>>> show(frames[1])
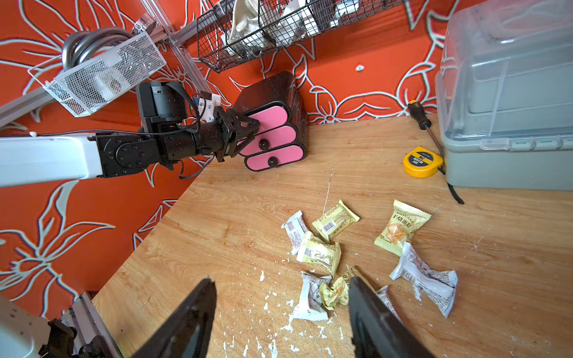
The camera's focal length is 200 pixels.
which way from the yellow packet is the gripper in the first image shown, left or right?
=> Left.
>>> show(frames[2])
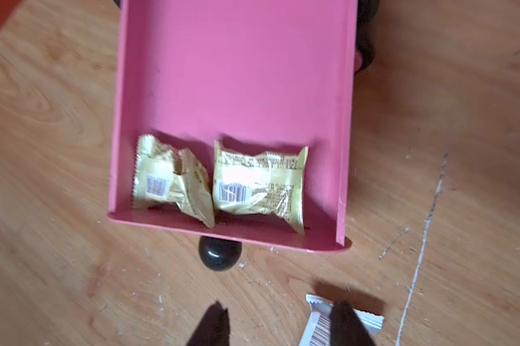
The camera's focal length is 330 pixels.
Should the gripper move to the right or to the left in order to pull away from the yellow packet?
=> Right.
